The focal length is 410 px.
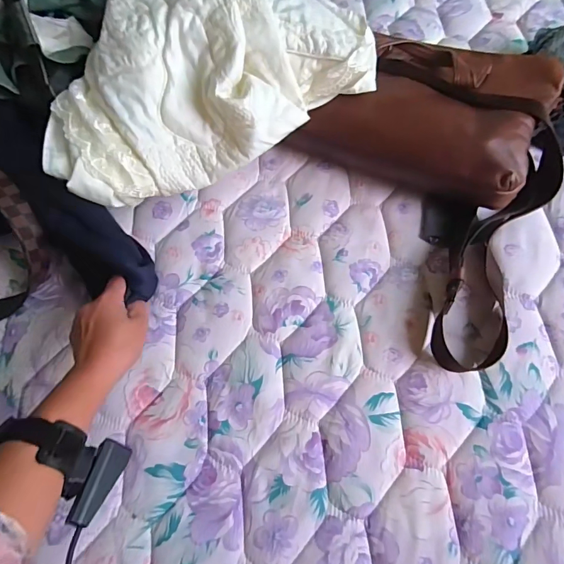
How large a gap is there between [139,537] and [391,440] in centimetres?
28.2

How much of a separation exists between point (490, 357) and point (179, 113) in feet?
1.52

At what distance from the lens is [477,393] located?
1.574ft

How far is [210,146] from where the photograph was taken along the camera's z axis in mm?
505

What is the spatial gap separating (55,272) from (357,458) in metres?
0.43

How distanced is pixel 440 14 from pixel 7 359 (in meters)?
0.86

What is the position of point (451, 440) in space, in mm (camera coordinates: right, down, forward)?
(186, 174, 460)

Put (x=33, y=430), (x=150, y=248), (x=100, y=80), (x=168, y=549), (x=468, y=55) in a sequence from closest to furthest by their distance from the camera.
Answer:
(x=33, y=430), (x=168, y=549), (x=100, y=80), (x=150, y=248), (x=468, y=55)

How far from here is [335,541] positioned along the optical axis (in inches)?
16.68

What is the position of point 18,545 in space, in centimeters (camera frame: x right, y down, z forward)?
(-17.2, 17.1, 26.6)

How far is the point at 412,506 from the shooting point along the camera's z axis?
43.6cm

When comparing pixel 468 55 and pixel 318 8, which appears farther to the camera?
pixel 468 55

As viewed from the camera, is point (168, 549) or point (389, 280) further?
point (389, 280)

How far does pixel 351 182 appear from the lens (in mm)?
589

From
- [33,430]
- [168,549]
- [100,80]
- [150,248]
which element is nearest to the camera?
[33,430]

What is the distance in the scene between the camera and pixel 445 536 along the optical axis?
42.9 cm

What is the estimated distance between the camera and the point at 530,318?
1.669 feet

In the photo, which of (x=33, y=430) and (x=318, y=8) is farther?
(x=318, y=8)

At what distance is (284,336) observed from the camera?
19.77 inches

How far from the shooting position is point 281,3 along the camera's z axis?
493 mm

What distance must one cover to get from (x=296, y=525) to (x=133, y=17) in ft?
1.94

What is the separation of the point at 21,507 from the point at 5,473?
2.7 centimetres

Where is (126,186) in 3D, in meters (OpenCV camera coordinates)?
(-0.182, -0.112, 0.475)
